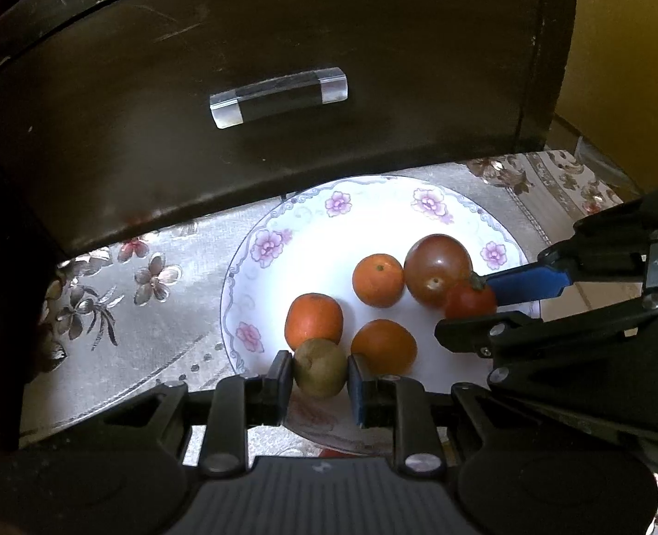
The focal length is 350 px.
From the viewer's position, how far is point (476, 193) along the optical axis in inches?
10.36

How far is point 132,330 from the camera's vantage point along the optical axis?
21.6 cm

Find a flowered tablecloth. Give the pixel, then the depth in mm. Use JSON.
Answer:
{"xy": [133, 292], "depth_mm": 234}

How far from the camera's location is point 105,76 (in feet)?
0.532

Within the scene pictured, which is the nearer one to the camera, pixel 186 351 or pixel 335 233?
pixel 186 351

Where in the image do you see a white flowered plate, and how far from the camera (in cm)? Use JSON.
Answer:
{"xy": [355, 209], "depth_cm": 24.2}

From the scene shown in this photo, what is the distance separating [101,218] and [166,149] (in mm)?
90

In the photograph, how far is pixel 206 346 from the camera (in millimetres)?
206

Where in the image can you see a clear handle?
(279,98)

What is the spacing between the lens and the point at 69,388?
187 mm

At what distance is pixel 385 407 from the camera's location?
0.103 m

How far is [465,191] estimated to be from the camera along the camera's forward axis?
0.868 feet

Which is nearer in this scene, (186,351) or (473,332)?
(473,332)

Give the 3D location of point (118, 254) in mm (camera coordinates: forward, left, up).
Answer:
(253, 179, 12)

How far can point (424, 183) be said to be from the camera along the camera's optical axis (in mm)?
231

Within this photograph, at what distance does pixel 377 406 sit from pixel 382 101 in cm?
21.8

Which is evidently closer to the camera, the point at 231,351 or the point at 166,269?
the point at 231,351

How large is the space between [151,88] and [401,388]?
22.3 centimetres

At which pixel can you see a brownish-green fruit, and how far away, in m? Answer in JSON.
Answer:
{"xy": [321, 369], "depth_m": 0.141}

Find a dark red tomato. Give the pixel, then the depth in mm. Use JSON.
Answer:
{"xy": [439, 269], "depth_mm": 176}

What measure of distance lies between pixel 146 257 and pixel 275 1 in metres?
0.211

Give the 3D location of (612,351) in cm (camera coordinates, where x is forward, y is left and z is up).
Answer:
(6.7, -7.7, -2.1)
